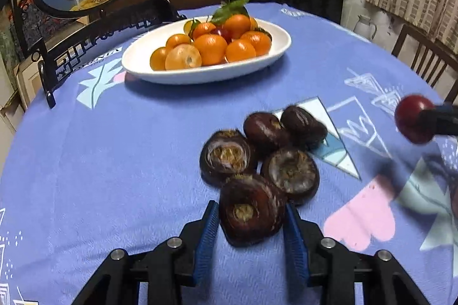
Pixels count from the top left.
I'm about to grab the large dark brown fruit @ 250,204. How wide is it?
A) 0.5 in
B) 0.3 in
C) 0.8 in
D) 1.5 in
-> D) 1.5 in
Please compute the straight-line distance between the blue patterned cloth @ 101,171 and the large dark brown fruit @ 250,204.
A) 8.4 in
B) 5.6 in
-> B) 5.6 in
Quick one: the blue patterned cloth @ 101,171 or the white oval dish @ 136,56, which is farther out from the camera?
A) the blue patterned cloth
B) the white oval dish
-> B) the white oval dish
